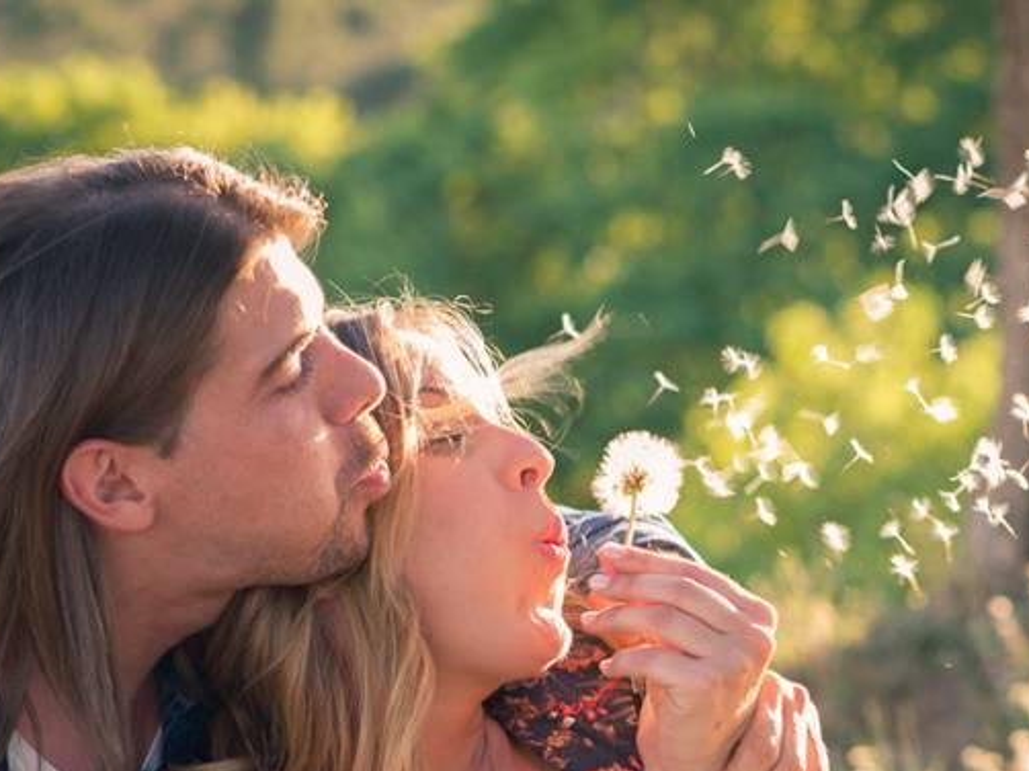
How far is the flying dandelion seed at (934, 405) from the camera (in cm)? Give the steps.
Opposite edges: (904, 386), (957, 417)
Physical span ≈ 10.3 cm
Span in pixels = √((957 − 904)² + (417 − 386)²) = 61 px
Focal length ≈ 2010 px
Depth = focal length × physical span ÷ span in pixels = 2010 × 10.3 ÷ 61 = 339.4 cm
